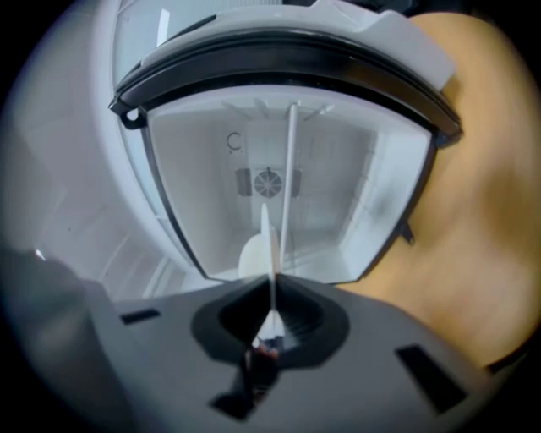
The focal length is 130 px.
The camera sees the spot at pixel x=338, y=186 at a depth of 34.6 cm.
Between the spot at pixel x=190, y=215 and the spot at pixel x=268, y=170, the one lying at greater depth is the spot at pixel x=268, y=170.
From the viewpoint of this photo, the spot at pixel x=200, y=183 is 24.4 cm away.
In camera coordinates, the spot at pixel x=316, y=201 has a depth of 37.9 cm.
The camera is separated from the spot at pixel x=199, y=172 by 23.5 cm.
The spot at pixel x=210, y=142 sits 25.8 cm from the camera.
